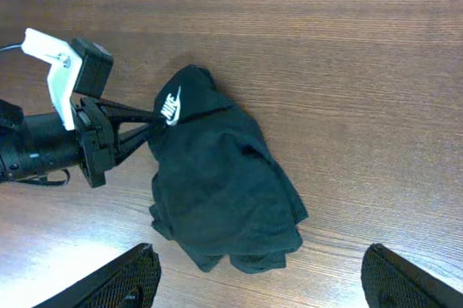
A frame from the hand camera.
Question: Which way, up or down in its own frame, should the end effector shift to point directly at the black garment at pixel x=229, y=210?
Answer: down

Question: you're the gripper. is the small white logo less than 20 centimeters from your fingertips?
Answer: no

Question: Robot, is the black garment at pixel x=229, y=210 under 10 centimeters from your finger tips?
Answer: no

